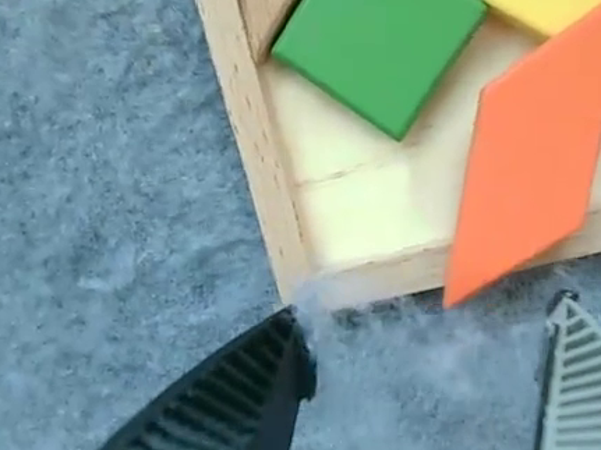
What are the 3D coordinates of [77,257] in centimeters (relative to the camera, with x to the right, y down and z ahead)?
(-5.7, 0.8, 16.8)

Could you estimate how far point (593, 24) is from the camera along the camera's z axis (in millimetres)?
123

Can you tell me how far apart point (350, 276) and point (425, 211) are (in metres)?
0.024

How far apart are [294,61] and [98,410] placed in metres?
0.105

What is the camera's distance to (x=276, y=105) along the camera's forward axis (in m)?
0.148

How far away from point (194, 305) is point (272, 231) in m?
0.032

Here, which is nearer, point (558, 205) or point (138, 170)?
point (558, 205)

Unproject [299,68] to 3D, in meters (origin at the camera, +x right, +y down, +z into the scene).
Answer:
(0.000, -0.035, 0.140)

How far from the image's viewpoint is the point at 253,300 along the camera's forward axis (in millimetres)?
160

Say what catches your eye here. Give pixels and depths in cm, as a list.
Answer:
- square wooden tray (236, 117): 14.6 cm

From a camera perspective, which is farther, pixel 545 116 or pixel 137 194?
pixel 137 194

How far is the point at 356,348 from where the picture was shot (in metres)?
0.156

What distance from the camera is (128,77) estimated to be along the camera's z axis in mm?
159

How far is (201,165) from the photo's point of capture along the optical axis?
15.8cm

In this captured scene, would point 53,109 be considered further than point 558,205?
Yes

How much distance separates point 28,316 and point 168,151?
0.059m

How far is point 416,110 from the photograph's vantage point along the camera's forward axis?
5.35 inches

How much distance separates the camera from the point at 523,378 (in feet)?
0.489
